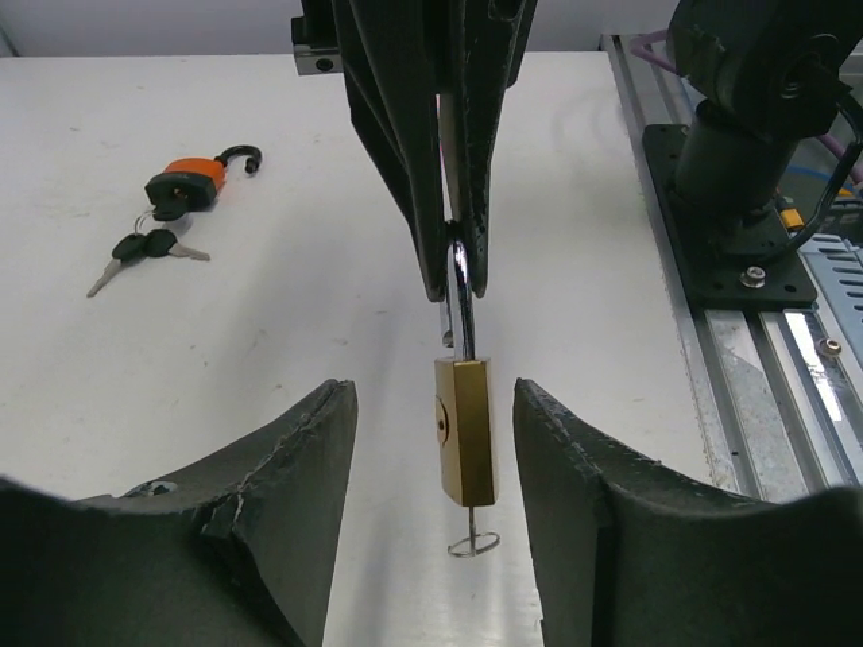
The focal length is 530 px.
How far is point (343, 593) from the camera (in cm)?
20.9
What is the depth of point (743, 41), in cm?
25.8
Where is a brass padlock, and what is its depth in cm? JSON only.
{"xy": [468, 475], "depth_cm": 14.2}
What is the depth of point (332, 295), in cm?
32.4
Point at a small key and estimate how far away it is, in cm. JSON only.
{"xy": [163, 243], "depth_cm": 35.8}
